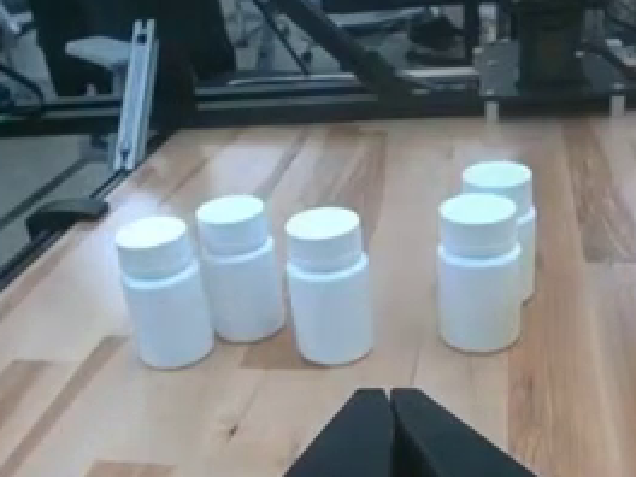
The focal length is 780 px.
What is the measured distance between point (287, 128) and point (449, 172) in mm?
198

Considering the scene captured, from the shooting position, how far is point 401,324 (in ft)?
1.365

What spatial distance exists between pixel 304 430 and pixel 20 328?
0.204 m

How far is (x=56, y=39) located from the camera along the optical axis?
188.6 centimetres

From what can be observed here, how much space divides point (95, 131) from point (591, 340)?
58.4 centimetres

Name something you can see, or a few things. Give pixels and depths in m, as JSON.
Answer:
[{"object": "loose bottles", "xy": [328, 280], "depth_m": 0.366}]

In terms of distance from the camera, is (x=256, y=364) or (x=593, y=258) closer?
(x=256, y=364)

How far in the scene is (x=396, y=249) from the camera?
19.60 inches

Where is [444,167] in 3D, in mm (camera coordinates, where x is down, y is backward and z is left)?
(-55, -616, -99)

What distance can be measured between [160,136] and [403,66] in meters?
0.247

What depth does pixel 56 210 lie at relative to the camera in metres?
0.615

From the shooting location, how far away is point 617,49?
757mm

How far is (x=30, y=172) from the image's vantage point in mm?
3186

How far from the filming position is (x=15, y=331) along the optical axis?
1.486 ft

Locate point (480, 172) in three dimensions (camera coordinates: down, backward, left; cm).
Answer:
(-3.4, -40.9, -8.5)

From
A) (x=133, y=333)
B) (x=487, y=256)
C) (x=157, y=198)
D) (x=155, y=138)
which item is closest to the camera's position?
(x=487, y=256)

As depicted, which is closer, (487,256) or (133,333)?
(487,256)

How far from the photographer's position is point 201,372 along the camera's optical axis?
1.297 ft
